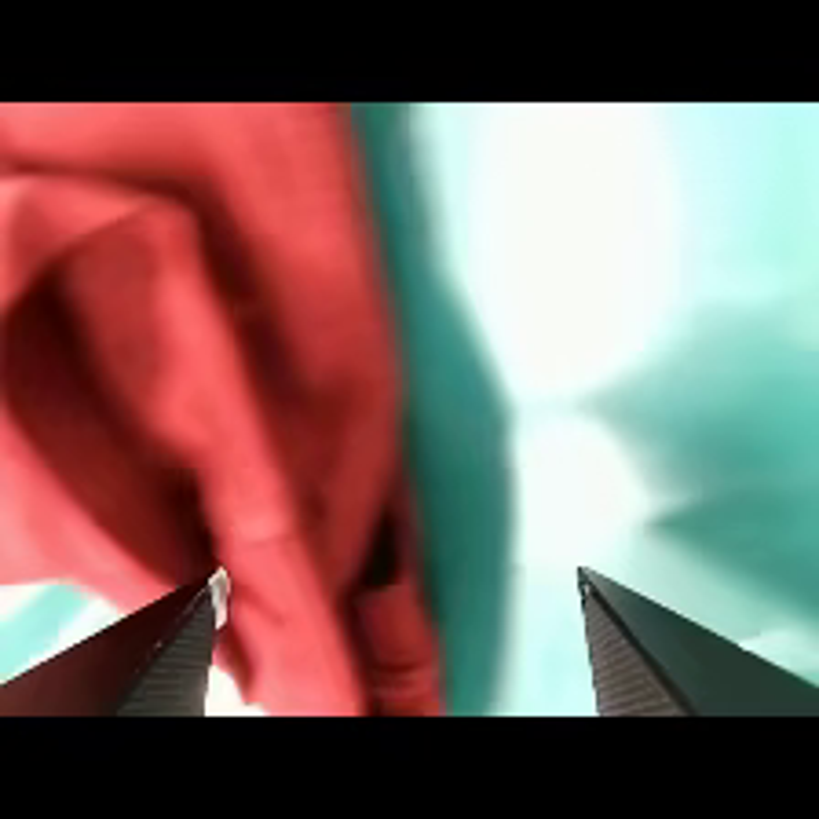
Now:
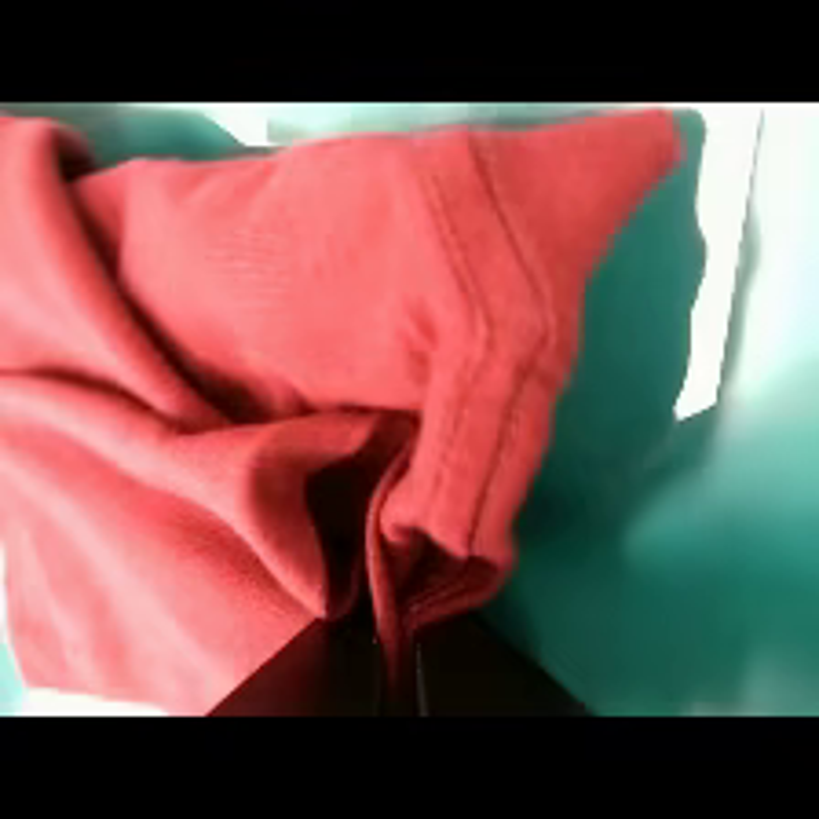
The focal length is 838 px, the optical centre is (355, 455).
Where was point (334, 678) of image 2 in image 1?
on the gripper
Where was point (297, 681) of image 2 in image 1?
on the gripper
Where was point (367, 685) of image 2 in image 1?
on the gripper
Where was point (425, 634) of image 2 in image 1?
on the gripper
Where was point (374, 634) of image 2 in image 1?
on the gripper
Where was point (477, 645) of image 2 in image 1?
on the gripper
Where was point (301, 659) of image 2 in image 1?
on the gripper
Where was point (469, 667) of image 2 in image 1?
on the gripper
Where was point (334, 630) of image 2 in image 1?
on the gripper
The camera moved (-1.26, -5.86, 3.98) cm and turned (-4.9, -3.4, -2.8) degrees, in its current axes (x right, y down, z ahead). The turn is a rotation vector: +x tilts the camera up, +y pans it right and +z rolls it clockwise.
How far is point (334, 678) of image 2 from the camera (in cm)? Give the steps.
In image 1: it moves with the camera, so can't triangulate
Estimated depth ≈ 11.7 cm
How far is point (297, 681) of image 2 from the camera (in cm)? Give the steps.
In image 1: it moves with the camera, so can't triangulate
Estimated depth ≈ 11.6 cm
